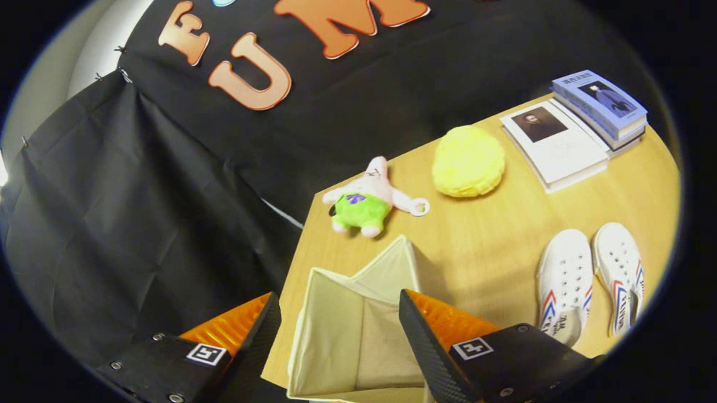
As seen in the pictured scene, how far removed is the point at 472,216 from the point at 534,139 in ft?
0.824

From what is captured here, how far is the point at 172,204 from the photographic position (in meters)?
0.699

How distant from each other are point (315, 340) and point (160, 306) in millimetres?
704

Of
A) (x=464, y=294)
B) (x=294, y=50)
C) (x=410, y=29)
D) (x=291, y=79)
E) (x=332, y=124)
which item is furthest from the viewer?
(x=332, y=124)

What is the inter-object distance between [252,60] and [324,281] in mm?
772

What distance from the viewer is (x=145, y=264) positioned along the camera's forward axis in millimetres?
551

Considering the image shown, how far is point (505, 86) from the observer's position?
555 mm

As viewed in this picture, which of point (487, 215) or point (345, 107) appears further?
point (345, 107)

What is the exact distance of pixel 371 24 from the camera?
1.567ft

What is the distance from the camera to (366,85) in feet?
2.112

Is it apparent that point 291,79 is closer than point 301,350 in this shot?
No

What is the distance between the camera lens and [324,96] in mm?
687

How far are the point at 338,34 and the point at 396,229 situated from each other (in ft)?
2.086

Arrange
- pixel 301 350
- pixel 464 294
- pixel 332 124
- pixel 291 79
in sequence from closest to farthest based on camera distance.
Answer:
pixel 301 350 → pixel 464 294 → pixel 291 79 → pixel 332 124

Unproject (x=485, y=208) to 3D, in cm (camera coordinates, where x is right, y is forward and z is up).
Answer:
(25.3, 42.4, -1.7)

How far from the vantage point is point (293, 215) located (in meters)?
1.142

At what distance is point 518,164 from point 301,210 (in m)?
0.954

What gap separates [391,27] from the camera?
482 millimetres

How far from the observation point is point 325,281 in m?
0.365

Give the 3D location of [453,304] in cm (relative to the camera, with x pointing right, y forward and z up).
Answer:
(16.0, 33.5, -19.4)

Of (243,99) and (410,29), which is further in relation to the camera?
(243,99)

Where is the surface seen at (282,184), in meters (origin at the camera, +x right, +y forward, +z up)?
(-0.336, 1.009, 0.088)

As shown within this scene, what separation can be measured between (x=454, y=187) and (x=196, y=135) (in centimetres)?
103.2
